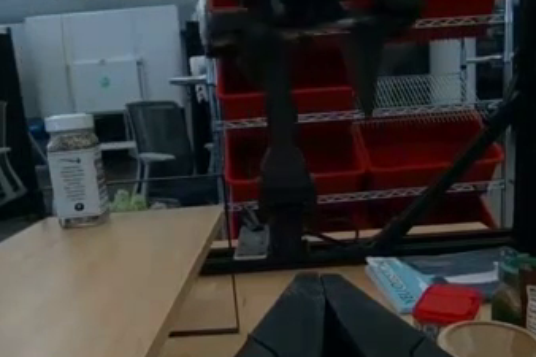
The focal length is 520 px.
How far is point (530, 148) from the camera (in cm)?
71.5
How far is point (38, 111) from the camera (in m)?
4.723
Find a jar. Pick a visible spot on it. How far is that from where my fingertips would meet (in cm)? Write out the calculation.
Where the fingertips would meet: pixel (327, 299), depth ≈ 11.0 cm
Jar: pixel (73, 148), depth ≈ 47.4 cm
Forward = object depth − fingertip depth = 47.4 − 11.0 = 36.4 cm
Right of the fingertips ≈ -20.1 cm
Down from the fingertips ≈ -7.6 cm
Straight-line distance = √(forward² + right² + down²) = √(36.4² + (-20.1)² + (-7.6)²) = 42.3 cm
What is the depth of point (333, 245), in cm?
79.8
